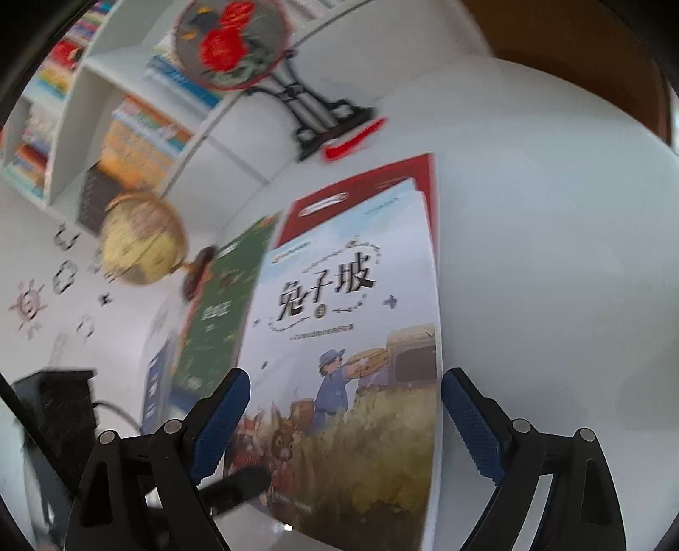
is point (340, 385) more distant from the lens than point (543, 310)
yes

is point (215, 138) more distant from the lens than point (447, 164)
yes

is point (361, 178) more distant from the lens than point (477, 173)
yes

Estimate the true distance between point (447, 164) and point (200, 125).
around 45.0 centimeters

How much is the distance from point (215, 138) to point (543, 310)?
around 54.4 centimeters

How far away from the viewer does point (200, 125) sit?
around 35.6 centimeters

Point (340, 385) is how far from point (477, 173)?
around 17.5 centimeters

